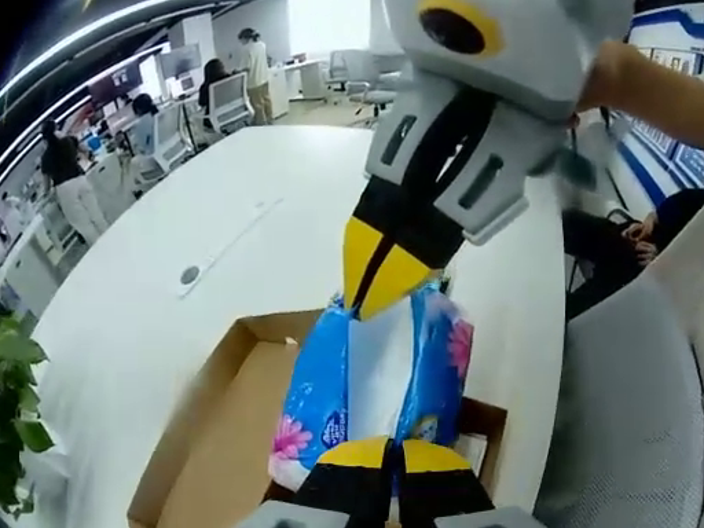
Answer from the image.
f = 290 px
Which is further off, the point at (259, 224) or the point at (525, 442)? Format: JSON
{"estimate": "point at (259, 224)"}

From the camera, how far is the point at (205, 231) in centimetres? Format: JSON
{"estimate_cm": 55.8}

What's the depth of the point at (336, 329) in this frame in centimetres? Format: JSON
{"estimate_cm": 15.0}

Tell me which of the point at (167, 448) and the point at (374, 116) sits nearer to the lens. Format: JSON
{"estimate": "point at (167, 448)"}

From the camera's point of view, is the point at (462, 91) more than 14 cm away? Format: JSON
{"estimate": false}

